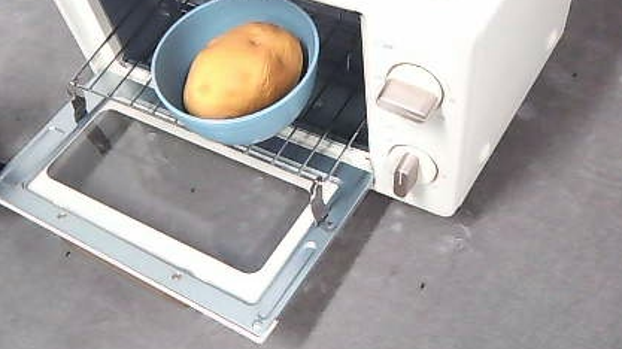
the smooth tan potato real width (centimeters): 6.0
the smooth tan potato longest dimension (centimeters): 9.0
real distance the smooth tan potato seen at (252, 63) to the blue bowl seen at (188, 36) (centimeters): 7.1
